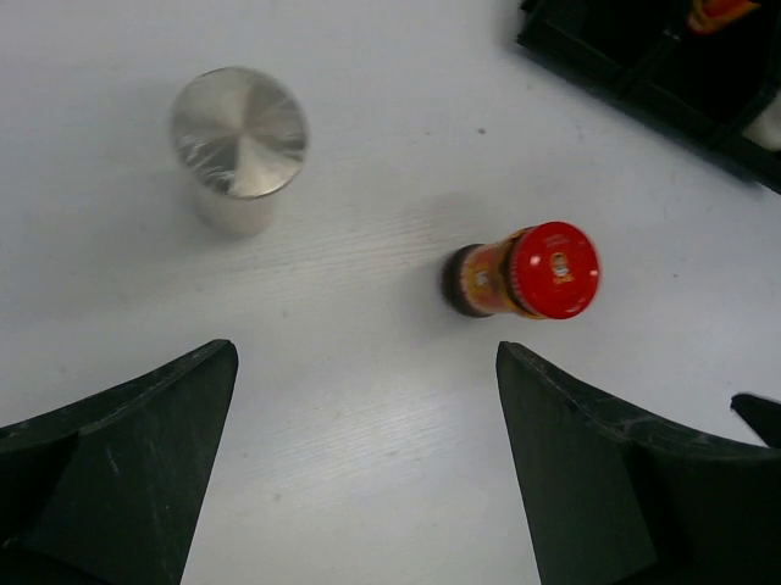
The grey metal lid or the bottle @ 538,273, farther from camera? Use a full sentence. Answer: Between the grey metal lid and the bottle @ 538,273, the greater distance from the camera belongs to the bottle.
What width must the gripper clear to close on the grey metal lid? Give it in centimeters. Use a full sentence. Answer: The real-world width of the grey metal lid is close to 7 cm.
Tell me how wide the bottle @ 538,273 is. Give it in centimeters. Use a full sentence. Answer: The estimated width of the bottle @ 538,273 is 6 cm.
